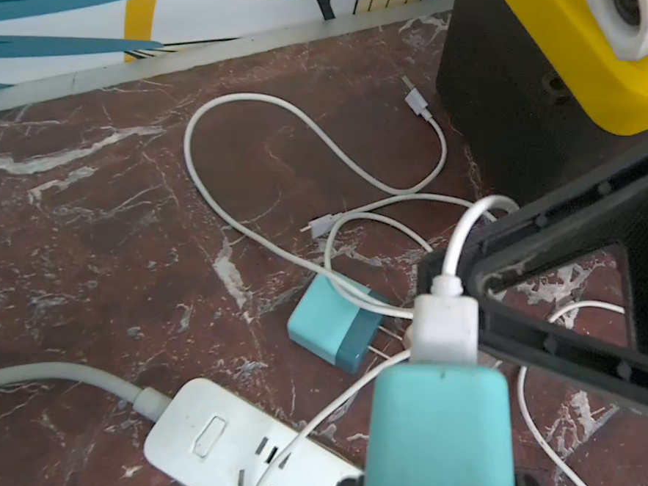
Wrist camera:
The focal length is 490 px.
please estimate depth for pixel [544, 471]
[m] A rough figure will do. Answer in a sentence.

The depth of pixel [544, 471] is 0.27 m.

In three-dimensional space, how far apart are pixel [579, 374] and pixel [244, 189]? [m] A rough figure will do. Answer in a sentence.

The 3D distance between pixel [579, 374] and pixel [244, 189] comes to 0.28 m.

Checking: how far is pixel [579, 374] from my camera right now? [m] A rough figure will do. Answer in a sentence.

In this image, the depth of pixel [579, 374] is roughly 0.09 m.

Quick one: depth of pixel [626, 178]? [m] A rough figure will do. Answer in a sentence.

The distance between the camera and pixel [626, 178] comes out to 0.10 m.

